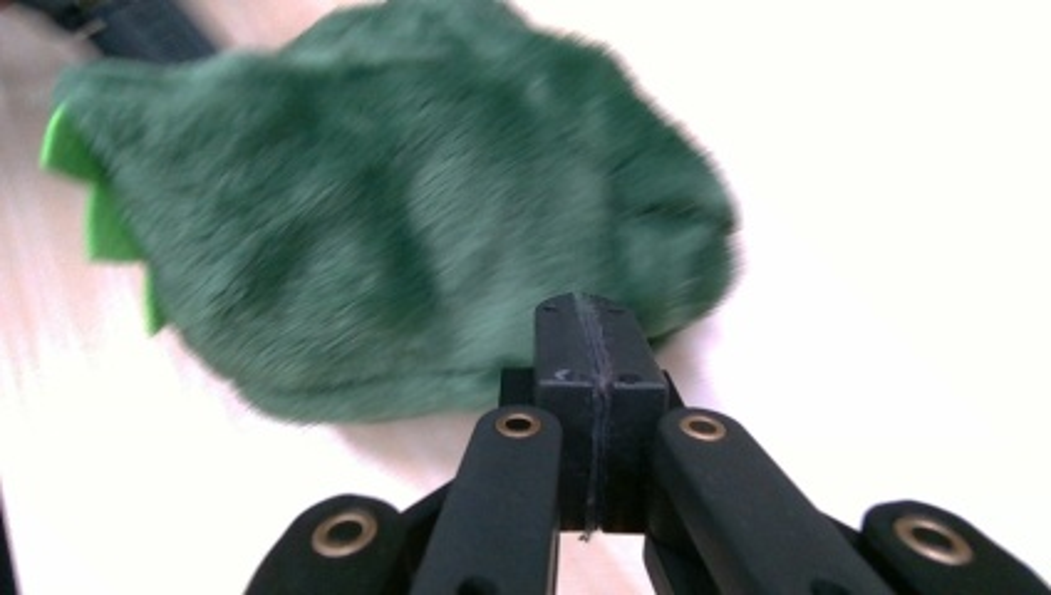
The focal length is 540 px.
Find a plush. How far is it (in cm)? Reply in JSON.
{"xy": [410, 249], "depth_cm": 13.2}
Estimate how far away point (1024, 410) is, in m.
0.140
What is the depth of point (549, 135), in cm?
12.2
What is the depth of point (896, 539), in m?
0.054
